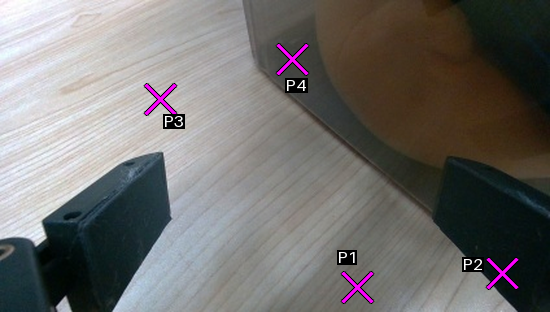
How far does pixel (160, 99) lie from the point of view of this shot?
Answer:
16.8 cm
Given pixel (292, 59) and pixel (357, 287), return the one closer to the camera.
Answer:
pixel (357, 287)
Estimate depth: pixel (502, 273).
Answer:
7.0 cm
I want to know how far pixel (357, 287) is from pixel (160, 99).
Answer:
14.6 cm
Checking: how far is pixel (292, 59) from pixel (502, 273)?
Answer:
12.0 cm
